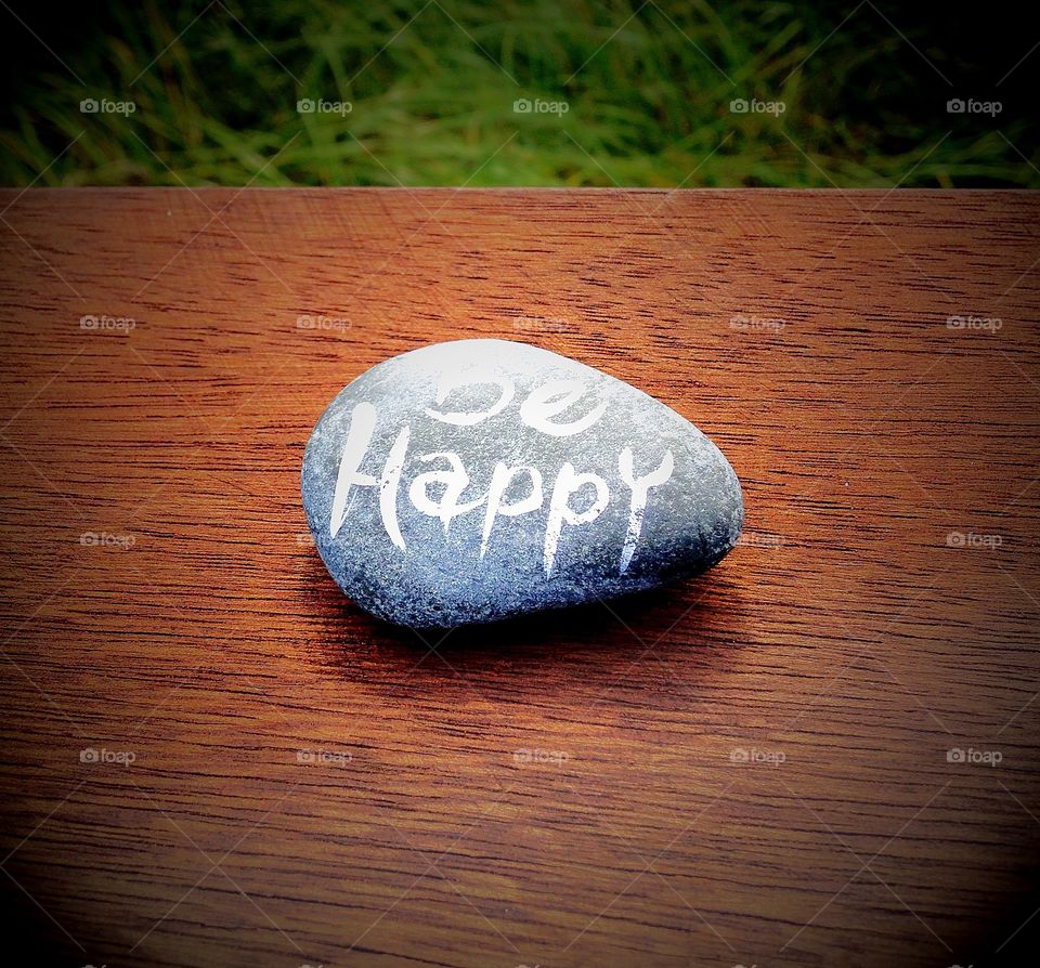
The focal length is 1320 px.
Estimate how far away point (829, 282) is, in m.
0.26
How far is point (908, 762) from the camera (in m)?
0.20
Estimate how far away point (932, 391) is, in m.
0.24
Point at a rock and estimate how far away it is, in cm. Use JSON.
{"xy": [507, 486], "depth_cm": 20.4}
